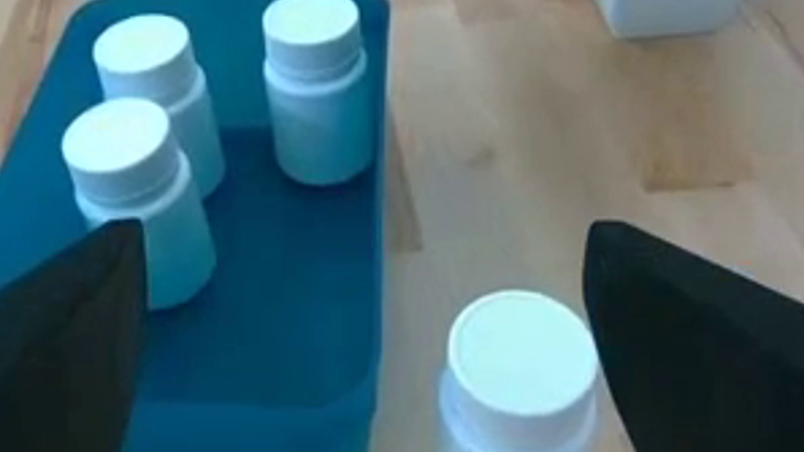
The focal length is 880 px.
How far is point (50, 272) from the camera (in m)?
0.090
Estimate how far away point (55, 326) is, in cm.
7.6
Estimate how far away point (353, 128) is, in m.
0.343
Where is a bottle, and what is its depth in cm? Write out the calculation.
Pixel: (128, 163)
Edges: (88, 220), (193, 187)
Size in the image = √((193 - 88)² + (220 - 187)²) = 110 px
Actual size ≈ 3.6 cm
Distance = focal length × actual size / size in the image = 880 × 3.6 / 110 = 28.8 cm
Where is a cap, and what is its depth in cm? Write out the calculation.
Pixel: (315, 44)
Edges: (266, 35), (358, 35)
Size in the image = 358 - 266 = 92 px
Actual size ≈ 3.4 cm
Distance = focal length × actual size / size in the image = 880 × 3.4 / 92 = 32.5 cm
